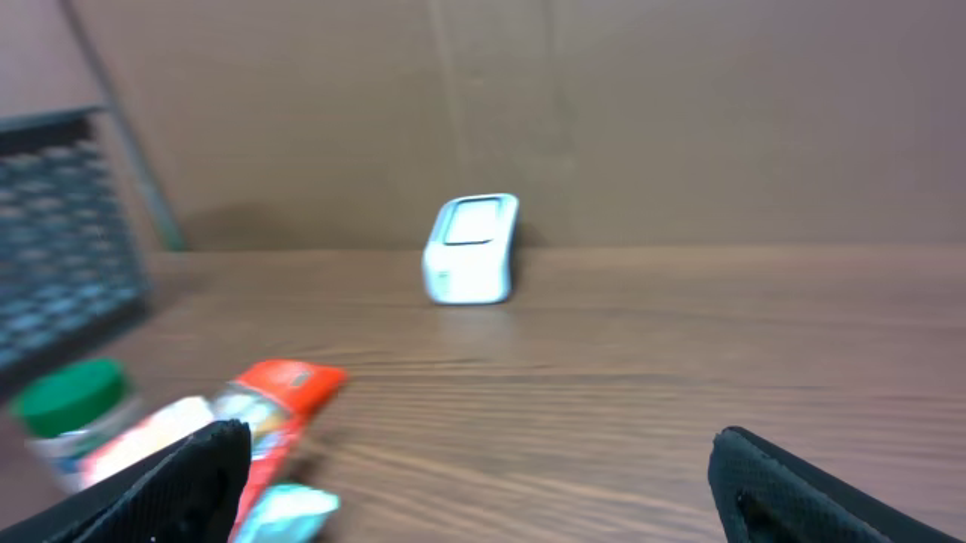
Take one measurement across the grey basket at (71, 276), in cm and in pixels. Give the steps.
True size ≈ 26.3 cm
Edge pixels: (73, 112), (73, 335)
Size in the image = 335 − 112 = 223 px
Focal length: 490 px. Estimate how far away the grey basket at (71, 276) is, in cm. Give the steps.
Depth = focal length × true size ÷ size in the image = 490 × 26.3 ÷ 223 = 57.8 cm
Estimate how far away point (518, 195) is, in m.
0.65
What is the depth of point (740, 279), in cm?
49.6
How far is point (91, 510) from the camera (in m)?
0.06
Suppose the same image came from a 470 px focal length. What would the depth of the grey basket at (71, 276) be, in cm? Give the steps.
Depth = focal length × true size ÷ size in the image = 470 × 26.3 ÷ 223 = 55.4 cm
